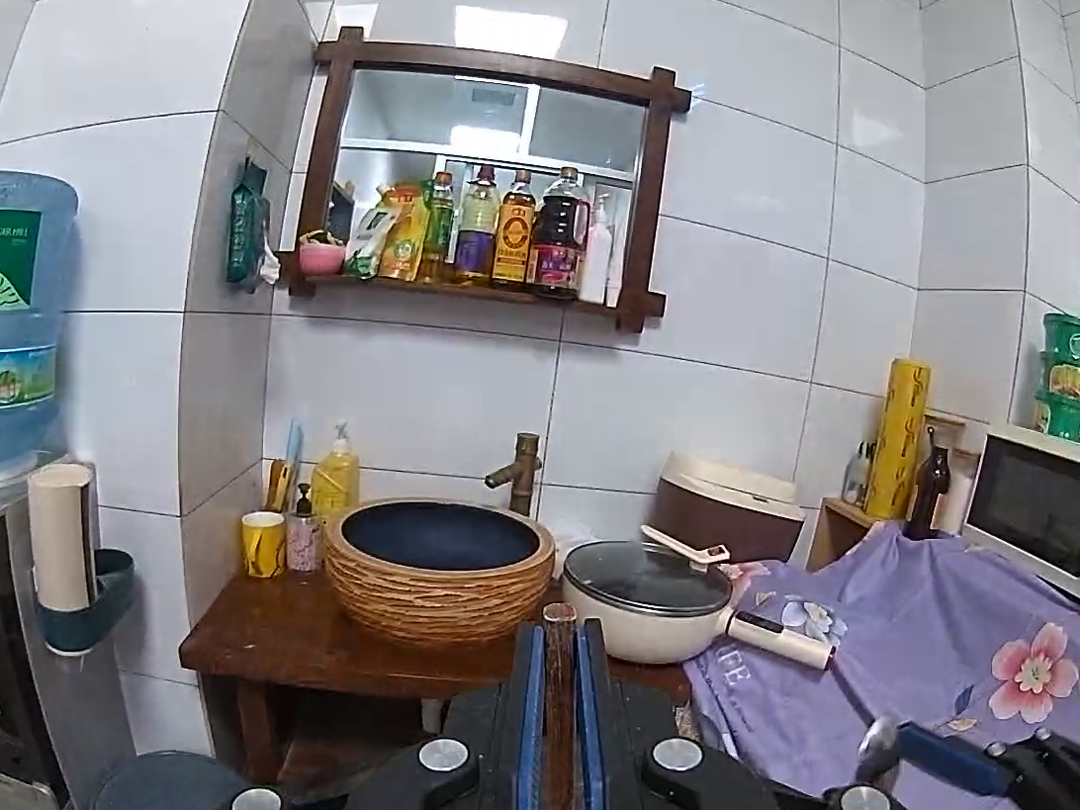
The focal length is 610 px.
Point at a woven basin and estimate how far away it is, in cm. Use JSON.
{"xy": [434, 573], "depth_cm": 83.1}
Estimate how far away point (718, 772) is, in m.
0.072
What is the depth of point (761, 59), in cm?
110.4
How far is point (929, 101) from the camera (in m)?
1.166
